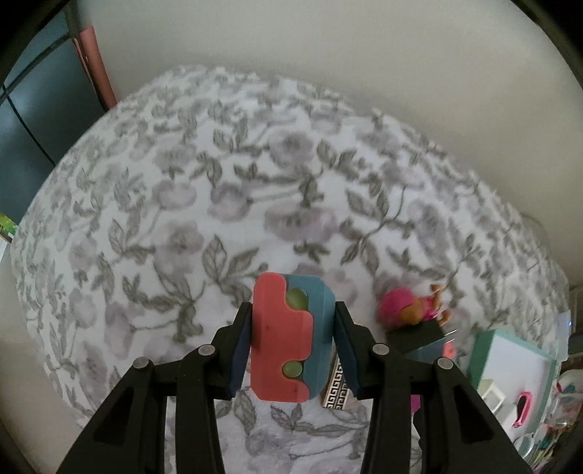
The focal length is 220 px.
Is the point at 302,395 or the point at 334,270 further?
the point at 334,270

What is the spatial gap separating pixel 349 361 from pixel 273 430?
0.147 m

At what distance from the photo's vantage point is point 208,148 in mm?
273

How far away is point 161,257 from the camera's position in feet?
0.693

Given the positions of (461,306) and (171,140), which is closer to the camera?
(461,306)

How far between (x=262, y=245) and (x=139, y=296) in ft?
0.470

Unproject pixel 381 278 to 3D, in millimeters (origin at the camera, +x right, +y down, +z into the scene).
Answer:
(92, 28, 213)

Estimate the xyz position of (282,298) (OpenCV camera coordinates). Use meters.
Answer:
(-0.004, 0.023, 0.108)

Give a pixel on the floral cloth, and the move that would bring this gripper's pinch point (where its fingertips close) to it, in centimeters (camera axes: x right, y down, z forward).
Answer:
(226, 204), offset (-7.1, -8.5, 10.7)

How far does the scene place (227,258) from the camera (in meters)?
0.214

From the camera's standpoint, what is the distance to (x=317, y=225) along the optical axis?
0.231 m

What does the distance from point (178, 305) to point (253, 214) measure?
12.2cm

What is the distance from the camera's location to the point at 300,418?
0.162 m

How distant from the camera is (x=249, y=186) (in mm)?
248

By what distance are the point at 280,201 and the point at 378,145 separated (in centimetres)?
18.0

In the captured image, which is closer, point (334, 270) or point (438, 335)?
point (438, 335)

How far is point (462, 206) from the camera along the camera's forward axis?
255 millimetres

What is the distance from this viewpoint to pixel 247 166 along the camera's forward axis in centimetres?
26.1
